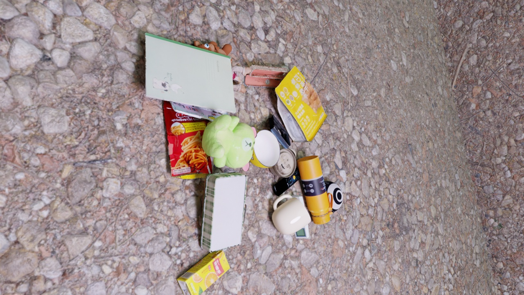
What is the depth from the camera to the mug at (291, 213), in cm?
117.7
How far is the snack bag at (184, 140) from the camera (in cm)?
100.8
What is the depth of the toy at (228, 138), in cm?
101.8
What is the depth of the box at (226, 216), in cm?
100.2
